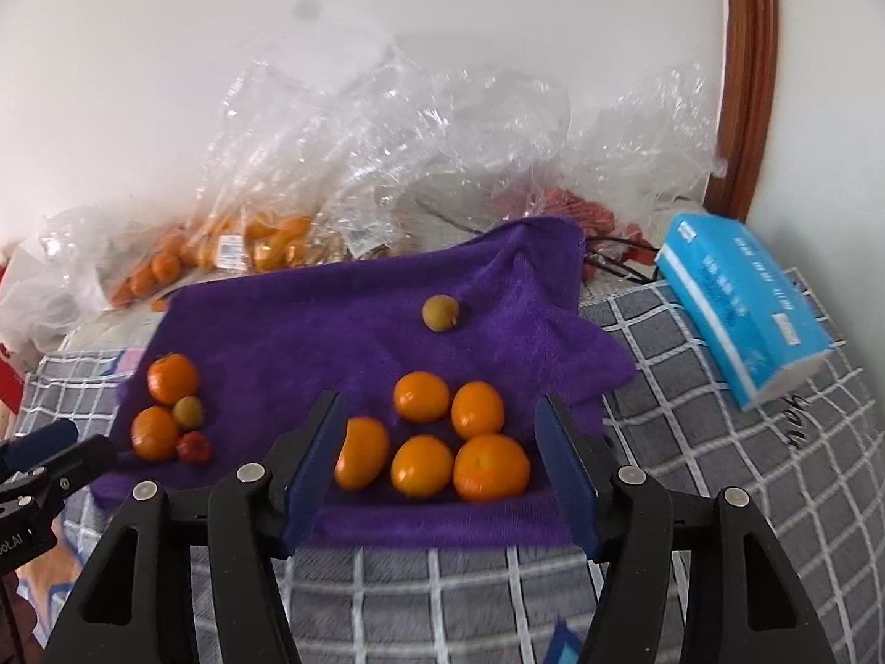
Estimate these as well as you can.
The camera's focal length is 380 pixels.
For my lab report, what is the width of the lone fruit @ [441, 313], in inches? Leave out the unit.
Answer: 1.1
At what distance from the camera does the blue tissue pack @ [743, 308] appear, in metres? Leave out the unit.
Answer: 0.195
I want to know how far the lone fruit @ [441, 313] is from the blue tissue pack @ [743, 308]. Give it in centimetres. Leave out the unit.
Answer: 21.8
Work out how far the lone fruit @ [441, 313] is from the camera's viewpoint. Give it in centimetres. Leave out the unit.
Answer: 27.8
